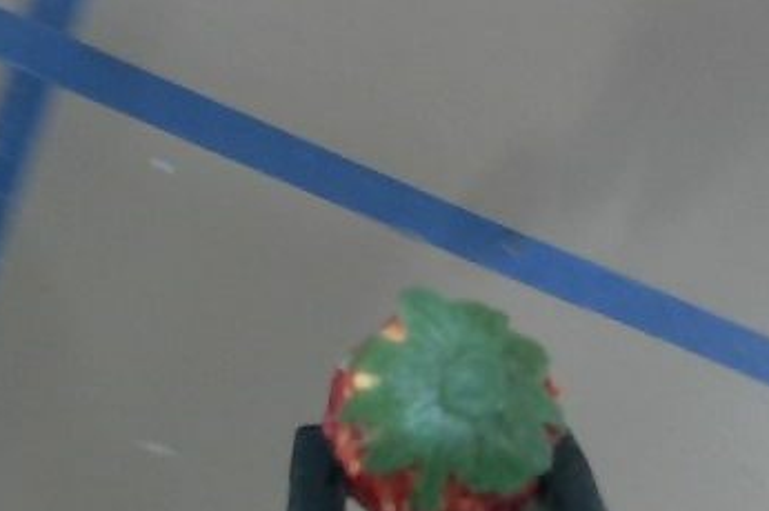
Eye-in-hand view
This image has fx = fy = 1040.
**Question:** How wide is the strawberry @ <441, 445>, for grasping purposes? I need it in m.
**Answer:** 0.030 meters

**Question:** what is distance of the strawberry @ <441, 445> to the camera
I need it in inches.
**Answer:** 5.1 inches

